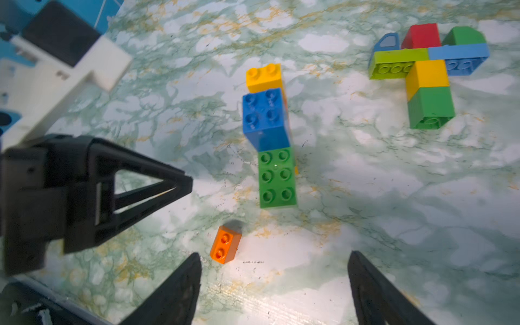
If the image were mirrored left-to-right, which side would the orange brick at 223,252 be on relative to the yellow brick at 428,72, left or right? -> Right.
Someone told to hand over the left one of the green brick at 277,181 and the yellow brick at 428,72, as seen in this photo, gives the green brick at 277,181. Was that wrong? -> No.
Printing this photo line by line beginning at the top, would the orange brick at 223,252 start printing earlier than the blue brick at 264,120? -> No.
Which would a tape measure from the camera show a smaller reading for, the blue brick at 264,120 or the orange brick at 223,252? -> The blue brick.
